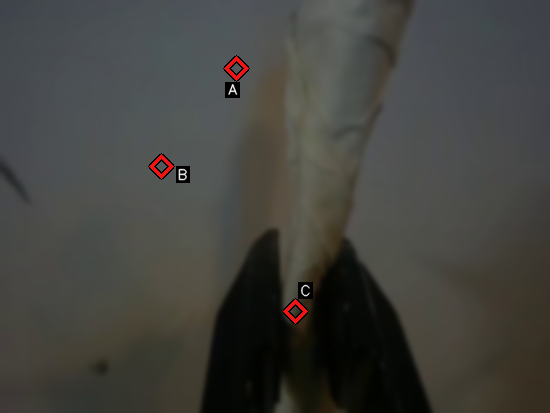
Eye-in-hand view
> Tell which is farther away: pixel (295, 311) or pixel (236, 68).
pixel (236, 68)
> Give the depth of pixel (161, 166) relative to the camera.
roughly 0.174 m
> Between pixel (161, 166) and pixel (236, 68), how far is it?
roughly 0.060 m
